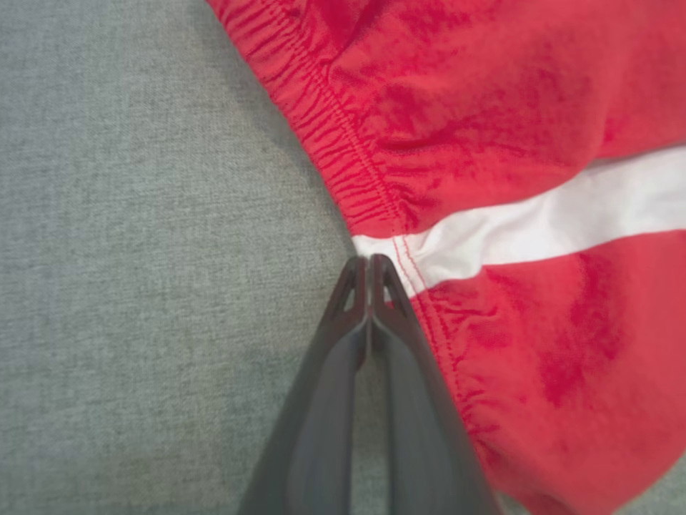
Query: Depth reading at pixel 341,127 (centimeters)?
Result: 11.7 centimeters from the camera.
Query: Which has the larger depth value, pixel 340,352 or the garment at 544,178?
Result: It would be the garment at 544,178.
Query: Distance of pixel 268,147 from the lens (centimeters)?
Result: It's roughly 12.5 centimeters from the lens.
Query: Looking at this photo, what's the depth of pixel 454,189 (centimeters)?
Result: About 11.2 centimeters from the camera.
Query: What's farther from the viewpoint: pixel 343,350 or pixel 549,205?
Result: It's pixel 549,205.
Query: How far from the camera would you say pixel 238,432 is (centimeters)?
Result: It's 10.4 centimeters away.
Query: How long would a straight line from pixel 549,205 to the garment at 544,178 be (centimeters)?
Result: Straight line: 1.0 centimeters.
